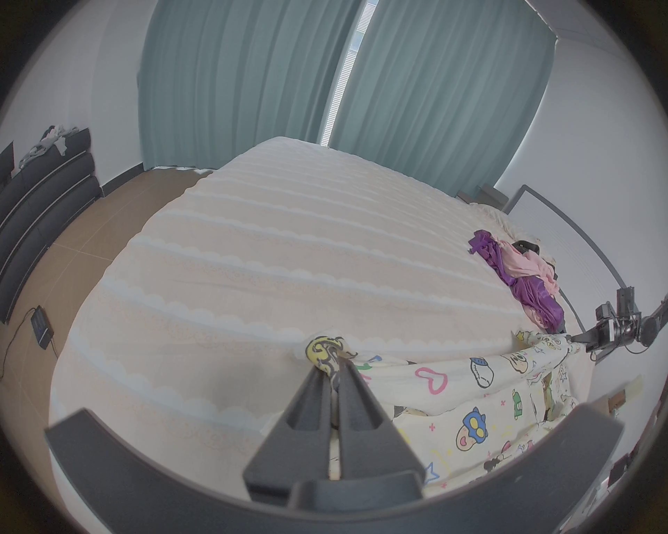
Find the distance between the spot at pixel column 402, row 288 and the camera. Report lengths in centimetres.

Around 25.3 cm.

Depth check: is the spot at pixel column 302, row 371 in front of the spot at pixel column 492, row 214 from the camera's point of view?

Yes.

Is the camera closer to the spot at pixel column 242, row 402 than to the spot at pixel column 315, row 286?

Yes.

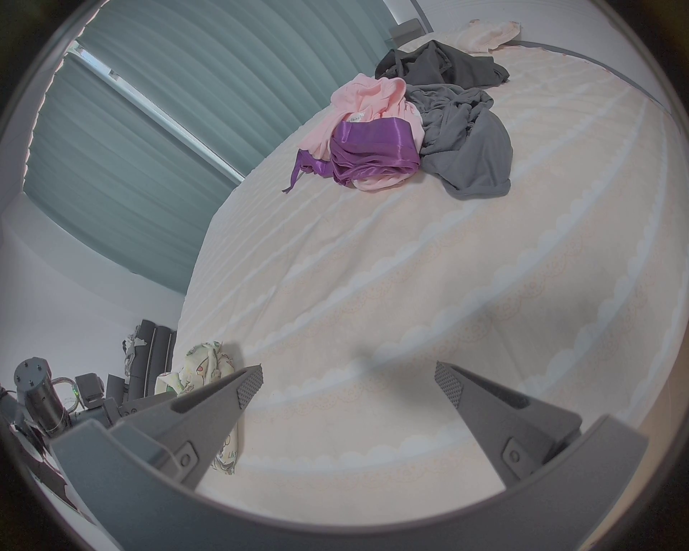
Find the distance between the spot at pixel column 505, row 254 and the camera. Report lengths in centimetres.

Around 12.4 cm.

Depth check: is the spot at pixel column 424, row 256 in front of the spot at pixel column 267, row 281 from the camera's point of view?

Yes.

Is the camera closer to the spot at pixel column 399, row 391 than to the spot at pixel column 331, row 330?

Yes.

